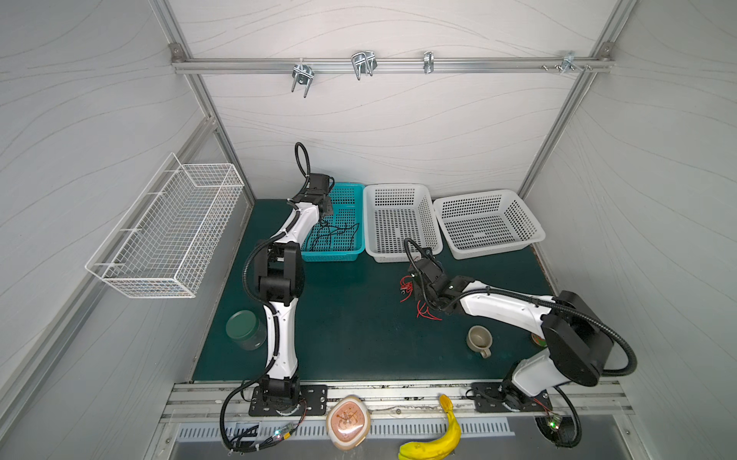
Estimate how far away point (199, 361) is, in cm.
82.4
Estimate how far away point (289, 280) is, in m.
0.599
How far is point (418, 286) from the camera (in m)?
0.710
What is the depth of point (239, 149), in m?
1.077
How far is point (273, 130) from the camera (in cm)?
103.9
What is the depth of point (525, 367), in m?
0.613
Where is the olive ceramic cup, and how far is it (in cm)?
(479, 338), 85.5 cm
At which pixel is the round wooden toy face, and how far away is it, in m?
(349, 413), 0.708 m
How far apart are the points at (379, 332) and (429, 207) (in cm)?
50.4
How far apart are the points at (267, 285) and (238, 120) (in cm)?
69.3
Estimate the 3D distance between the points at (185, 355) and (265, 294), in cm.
45.4
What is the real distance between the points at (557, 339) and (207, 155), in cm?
108.9
